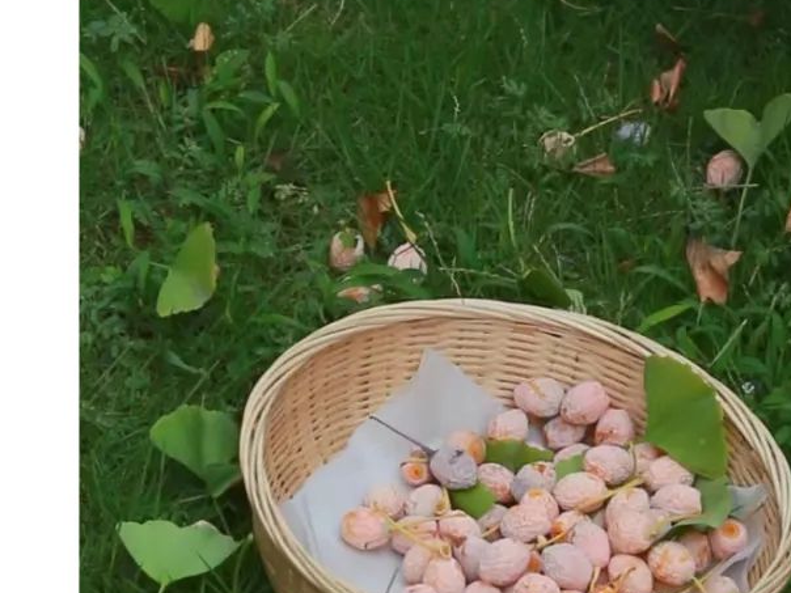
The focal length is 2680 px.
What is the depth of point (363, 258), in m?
1.632
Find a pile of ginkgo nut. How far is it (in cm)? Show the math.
Pixel: (551, 526)
Opposite edges: (346, 515), (747, 538)
Apparent size = √((747 - 346)² + (538 - 515)²) = 402 px
Physical size ≈ 22.7 cm
Distance from the camera = focal length × physical size / apparent size = 2680 × 22.7 / 402 = 151.3 cm
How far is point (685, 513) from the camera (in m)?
1.523
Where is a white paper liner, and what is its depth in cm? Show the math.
Pixel: (434, 424)
Opposite edges: (314, 471), (760, 526)
Apparent size = √((760 - 314)² + (526 - 471)²) = 449 px
Physical size ≈ 25.9 cm
Distance from the camera = focal length × physical size / apparent size = 2680 × 25.9 / 449 = 154.6 cm
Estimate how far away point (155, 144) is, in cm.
166.3
